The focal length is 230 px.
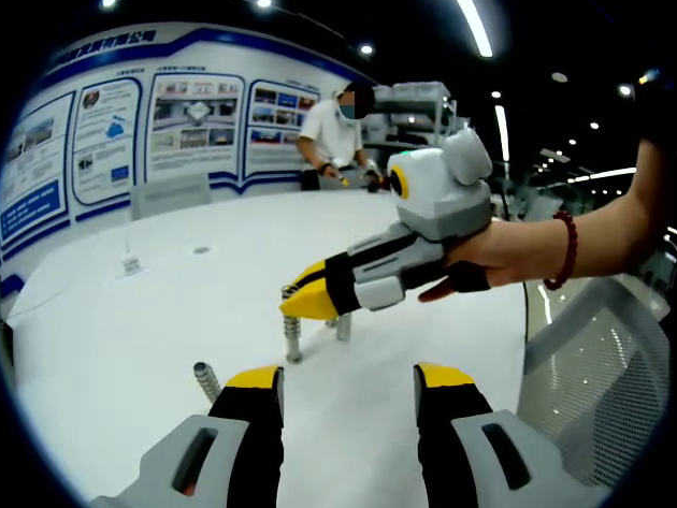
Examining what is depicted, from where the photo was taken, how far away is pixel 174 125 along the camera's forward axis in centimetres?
136.4

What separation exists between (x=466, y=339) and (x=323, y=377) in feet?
0.628

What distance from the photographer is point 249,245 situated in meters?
0.494

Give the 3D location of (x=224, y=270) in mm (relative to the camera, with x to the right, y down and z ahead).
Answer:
(-210, 28, 380)

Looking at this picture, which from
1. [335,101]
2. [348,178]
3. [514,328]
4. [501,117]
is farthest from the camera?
[501,117]

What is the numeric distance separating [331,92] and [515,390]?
10.712 ft

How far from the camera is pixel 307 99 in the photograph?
89.47 inches

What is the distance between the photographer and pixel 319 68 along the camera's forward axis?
7.132 ft

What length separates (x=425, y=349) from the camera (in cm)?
23.8

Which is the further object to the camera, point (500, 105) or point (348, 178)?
point (500, 105)

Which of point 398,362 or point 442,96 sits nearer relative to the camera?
point 398,362

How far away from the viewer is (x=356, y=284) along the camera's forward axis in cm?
15.3

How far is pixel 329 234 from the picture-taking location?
0.607 metres

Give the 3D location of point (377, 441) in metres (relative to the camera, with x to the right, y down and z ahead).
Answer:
(0.030, 0.150, 0.135)

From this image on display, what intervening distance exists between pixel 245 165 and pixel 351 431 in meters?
2.422

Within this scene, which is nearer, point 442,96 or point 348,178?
point 348,178

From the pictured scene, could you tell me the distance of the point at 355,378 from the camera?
0.199m

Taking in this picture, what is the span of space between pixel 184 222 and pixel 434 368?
824mm

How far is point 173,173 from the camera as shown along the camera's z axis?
1552mm

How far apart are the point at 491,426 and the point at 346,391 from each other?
162 mm

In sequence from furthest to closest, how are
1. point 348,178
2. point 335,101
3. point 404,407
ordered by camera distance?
point 348,178
point 335,101
point 404,407

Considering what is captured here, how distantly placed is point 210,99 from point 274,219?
1.832m

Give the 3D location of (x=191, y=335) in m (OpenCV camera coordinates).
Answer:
(-0.178, 0.097, 0.221)
